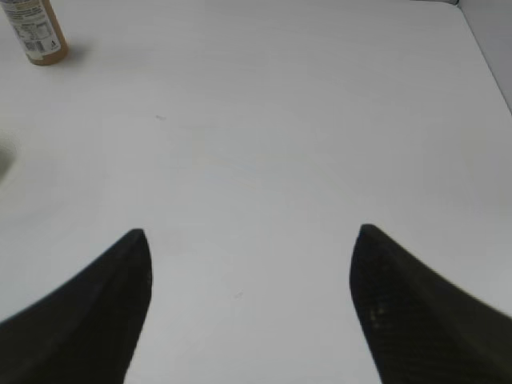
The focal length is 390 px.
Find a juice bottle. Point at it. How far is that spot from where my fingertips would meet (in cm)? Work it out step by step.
Where the fingertips would meet: at (253, 259), depth ≈ 12.1 cm
Juice bottle: at (35, 32), depth ≈ 46.1 cm
Forward = object depth - fingertip depth = 46.1 - 12.1 = 34.0 cm
Right of the fingertips ≈ -25.8 cm
Down from the fingertips ≈ -19.4 cm
Total distance = √(forward² + right² + down²) = √(34.0² + (-25.8)² + (-19.4)²) = 46.9 cm
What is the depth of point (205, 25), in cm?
55.9
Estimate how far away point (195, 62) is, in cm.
50.8
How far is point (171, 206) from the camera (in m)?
0.373
